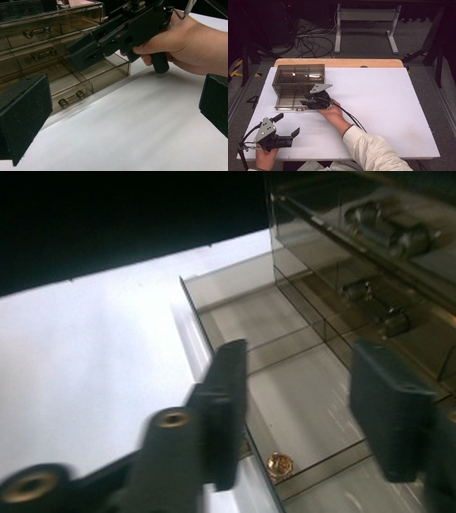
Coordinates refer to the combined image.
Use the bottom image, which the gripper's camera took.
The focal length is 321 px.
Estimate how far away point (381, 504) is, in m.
0.127
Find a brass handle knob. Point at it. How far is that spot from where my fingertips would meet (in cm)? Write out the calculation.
Where the fingertips would meet: pixel (291, 363), depth ≈ 11.2 cm
Brass handle knob: pixel (278, 463), depth ≈ 14.0 cm
Ahead = object depth - fingertip depth = 14.0 - 11.2 = 2.8 cm
Right of the fingertips ≈ -0.3 cm
Down from the fingertips ≈ 4.6 cm
Total distance = √(ahead² + right² + down²) = √(2.8² + (-0.3)² + 4.6²) = 5.4 cm
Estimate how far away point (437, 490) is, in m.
0.066
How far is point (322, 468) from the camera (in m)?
0.139
